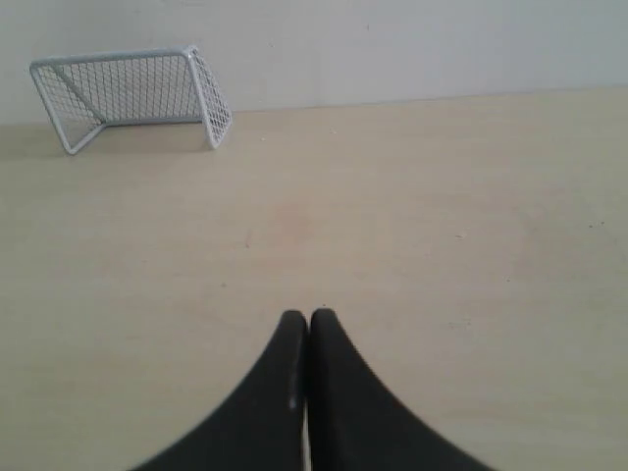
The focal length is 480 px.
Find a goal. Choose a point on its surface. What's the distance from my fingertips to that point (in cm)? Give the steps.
Where the fingertips would meet: at (310, 343), depth ≈ 12.0 cm
Goal: at (132, 93), depth ≈ 62.6 cm
Ahead = object depth - fingertip depth = 62.6 - 12.0 = 50.6 cm
Right of the fingertips ≈ -23.1 cm
Down from the fingertips ≈ -18.8 cm
Straight-line distance = sqrt(ahead^2 + right^2 + down^2) = sqrt(50.6^2 + (-23.1)^2 + (-18.8)^2) = 58.7 cm
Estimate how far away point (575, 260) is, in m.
0.353
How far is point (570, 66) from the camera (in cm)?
58.1
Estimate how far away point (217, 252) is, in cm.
41.6
